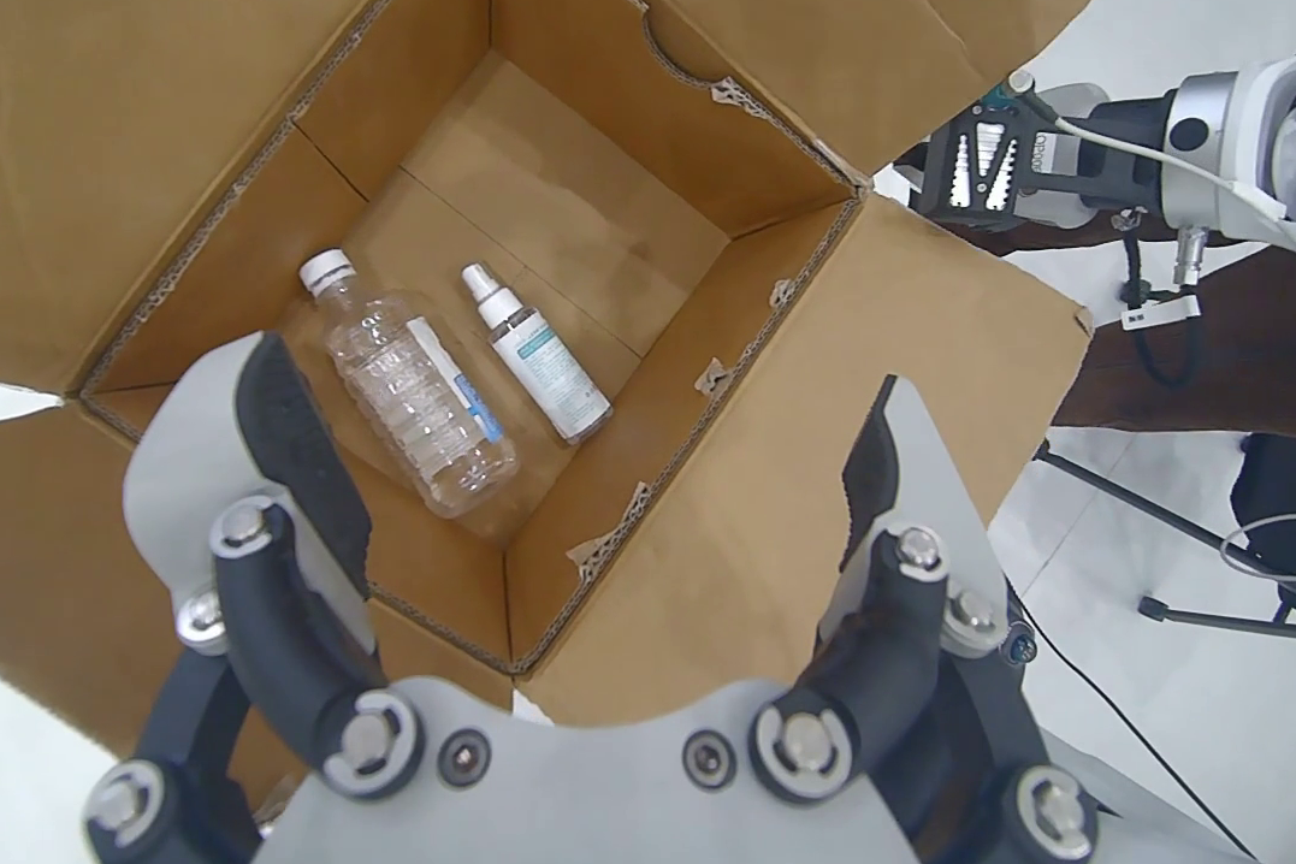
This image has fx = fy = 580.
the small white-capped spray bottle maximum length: 5.5in
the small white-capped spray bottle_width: 1.6in
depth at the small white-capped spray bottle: 15.2in
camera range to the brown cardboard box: 13.9in
